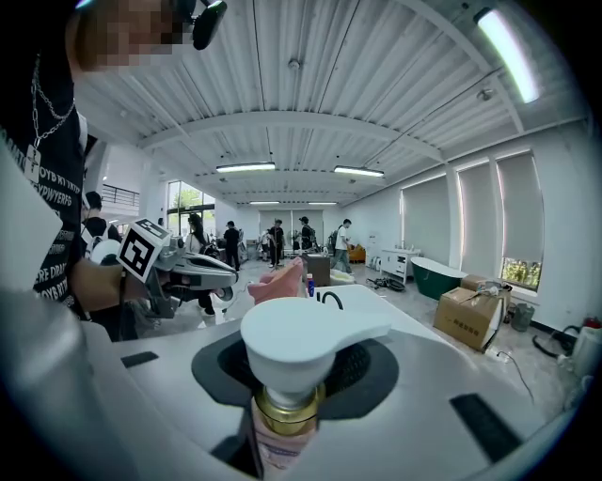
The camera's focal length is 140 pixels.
How far does the camera sit from the point at <188, 308>? Give it in cm. Digits only. 191
Please give distance of the point at <220, 221> from the point at <278, 160>. Give it in cm. Digits only. 421
Please tell me the depth of the point at <296, 267> as seen from the camera. Give it in cm. Digits only. 176
Estimate how far from the lens the point at <252, 298> is. Give it in cm. Digits only. 253
What's the camera's distance to the point at <327, 127>? Give it in cm. Digits only. 159
Would you say the point at <238, 162> lies more than 130 cm from where the camera is? Return a boolean. true
camera to the point at <220, 221> distance pls
Give it in cm. Digits only. 568
